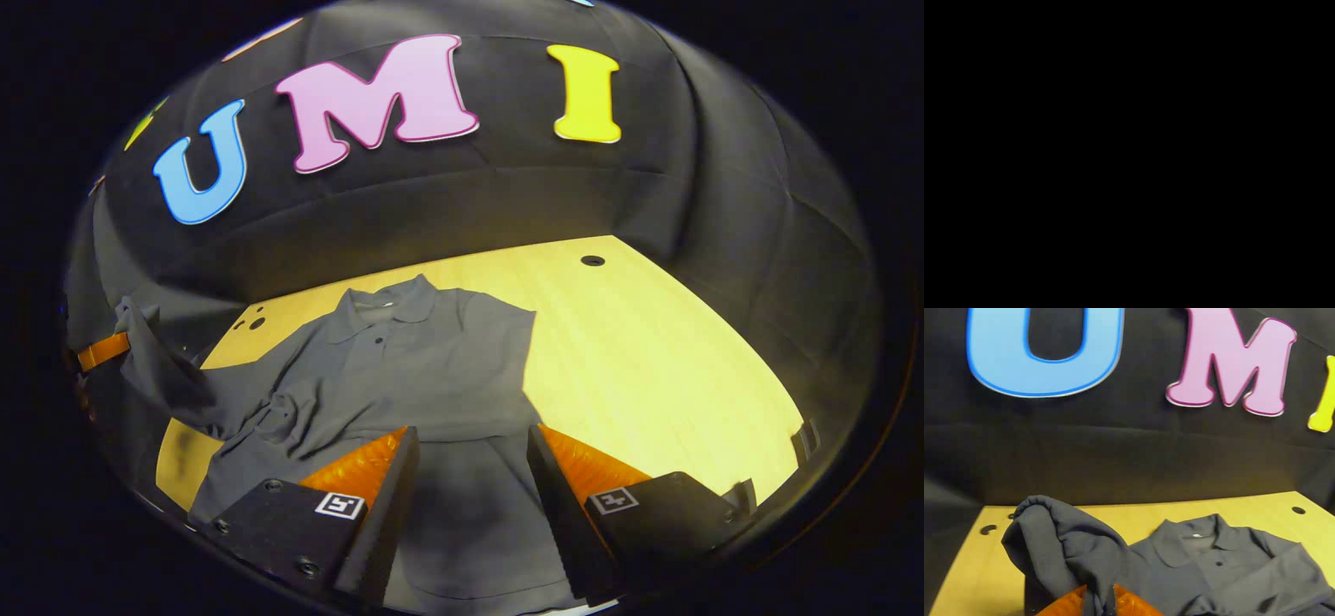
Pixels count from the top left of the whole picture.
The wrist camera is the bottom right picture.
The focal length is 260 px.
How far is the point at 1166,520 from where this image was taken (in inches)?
23.59

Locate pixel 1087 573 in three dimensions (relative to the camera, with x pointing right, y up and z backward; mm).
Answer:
(-23, -73, -131)

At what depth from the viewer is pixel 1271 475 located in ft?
2.429

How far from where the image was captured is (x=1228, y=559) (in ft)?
1.594

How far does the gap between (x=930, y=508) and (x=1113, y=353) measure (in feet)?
1.918

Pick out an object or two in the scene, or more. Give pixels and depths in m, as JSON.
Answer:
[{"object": "lifted sleeve", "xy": [1062, 541], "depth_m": 0.148}, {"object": "collar", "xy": [1203, 527], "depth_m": 0.601}]

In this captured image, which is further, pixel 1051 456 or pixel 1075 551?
pixel 1051 456

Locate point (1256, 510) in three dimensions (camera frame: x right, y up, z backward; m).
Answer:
(0.399, -0.165, -0.704)

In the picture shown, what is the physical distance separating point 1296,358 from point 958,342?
0.790 m

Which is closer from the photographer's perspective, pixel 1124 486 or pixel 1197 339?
pixel 1197 339

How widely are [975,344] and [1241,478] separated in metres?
0.768

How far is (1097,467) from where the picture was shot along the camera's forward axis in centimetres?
57.9

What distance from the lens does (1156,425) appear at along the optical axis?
550 millimetres

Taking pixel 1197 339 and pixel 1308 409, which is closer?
pixel 1197 339

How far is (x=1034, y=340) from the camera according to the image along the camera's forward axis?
379 mm

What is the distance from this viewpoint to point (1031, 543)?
5.37 inches

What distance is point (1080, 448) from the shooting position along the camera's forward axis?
53.6cm

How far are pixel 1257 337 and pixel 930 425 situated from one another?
759mm
